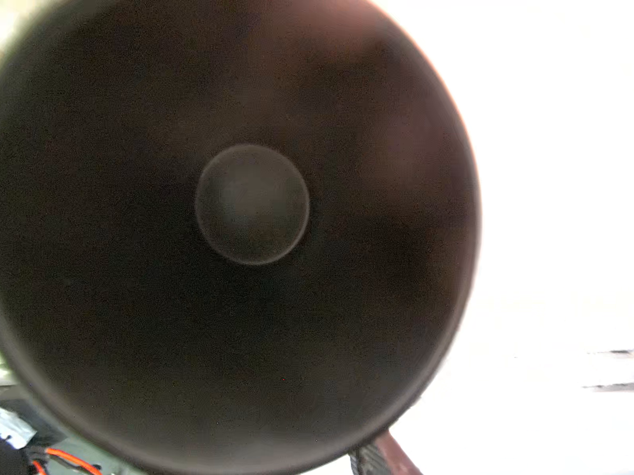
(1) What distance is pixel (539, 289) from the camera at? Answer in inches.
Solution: 7.8 inches
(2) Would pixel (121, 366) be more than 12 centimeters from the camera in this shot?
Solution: nope
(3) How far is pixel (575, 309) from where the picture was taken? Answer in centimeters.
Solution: 20.9 centimeters
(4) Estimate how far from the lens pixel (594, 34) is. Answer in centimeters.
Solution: 16.2 centimeters
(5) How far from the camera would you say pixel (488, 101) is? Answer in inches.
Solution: 6.2 inches
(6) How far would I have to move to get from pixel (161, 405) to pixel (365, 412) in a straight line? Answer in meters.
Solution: 0.049 meters
